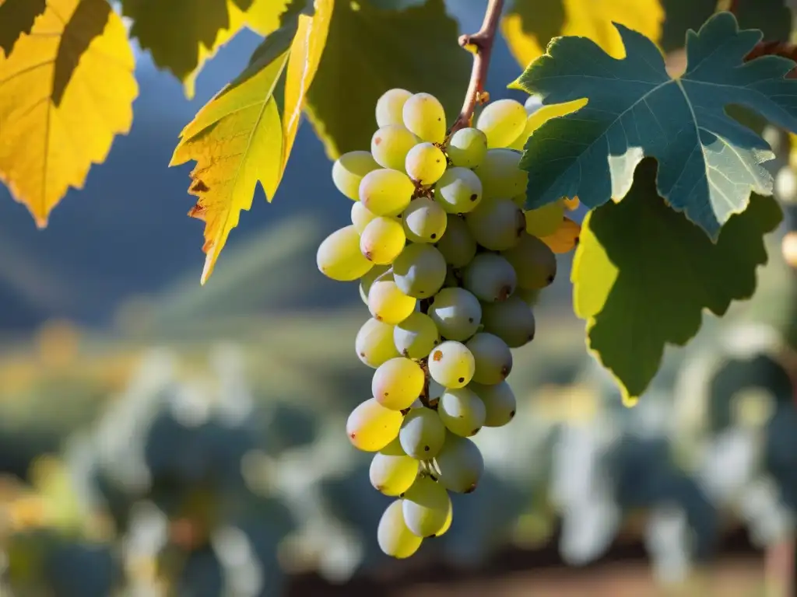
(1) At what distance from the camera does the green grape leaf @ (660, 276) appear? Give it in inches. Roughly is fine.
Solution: Approximately 19 inches
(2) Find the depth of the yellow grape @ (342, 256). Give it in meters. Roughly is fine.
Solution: Approximately 0.44 meters
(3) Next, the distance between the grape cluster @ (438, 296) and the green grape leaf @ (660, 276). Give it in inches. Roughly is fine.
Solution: Approximately 4 inches
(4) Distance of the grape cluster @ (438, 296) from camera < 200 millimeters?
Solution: Nope
